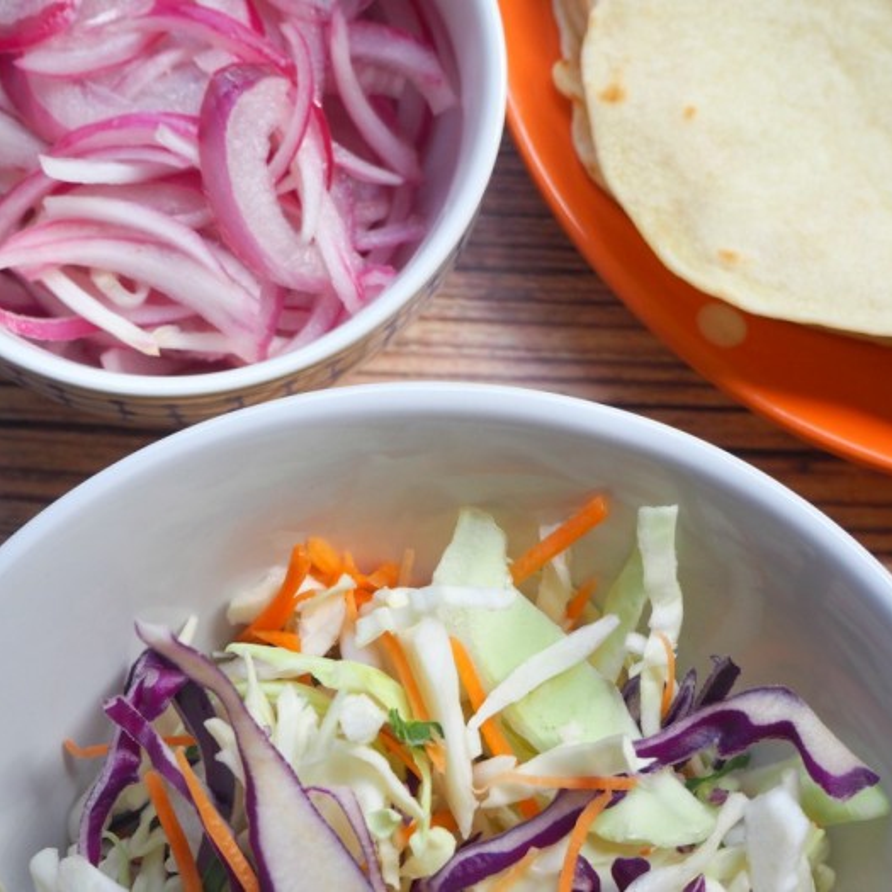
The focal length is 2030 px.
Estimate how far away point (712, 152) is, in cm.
43.2
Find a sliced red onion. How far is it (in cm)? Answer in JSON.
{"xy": [148, 270], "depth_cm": 39.5}
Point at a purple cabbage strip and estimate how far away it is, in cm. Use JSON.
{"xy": [269, 784], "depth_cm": 32.7}
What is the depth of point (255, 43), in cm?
40.1
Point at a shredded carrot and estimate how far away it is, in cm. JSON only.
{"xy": [570, 782], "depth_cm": 33.6}
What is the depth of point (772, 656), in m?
0.36
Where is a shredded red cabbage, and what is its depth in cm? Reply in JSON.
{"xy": [756, 728], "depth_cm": 34.8}
